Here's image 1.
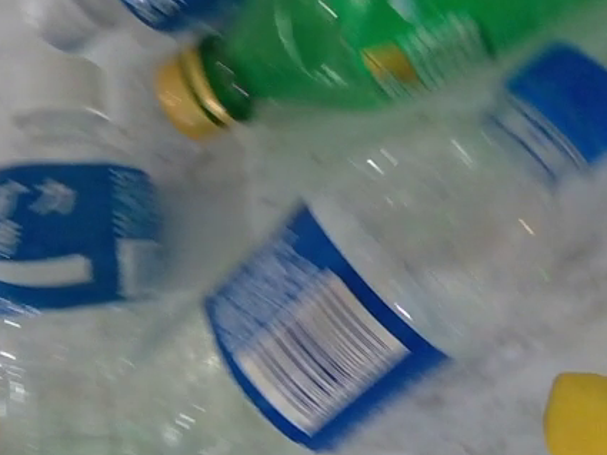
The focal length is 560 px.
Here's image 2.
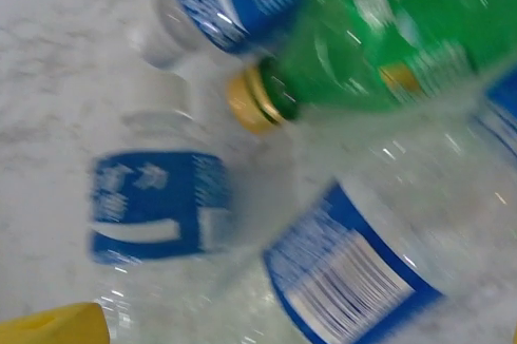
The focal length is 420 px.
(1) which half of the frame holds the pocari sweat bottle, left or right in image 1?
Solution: Left.
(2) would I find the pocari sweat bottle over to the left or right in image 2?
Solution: Left.
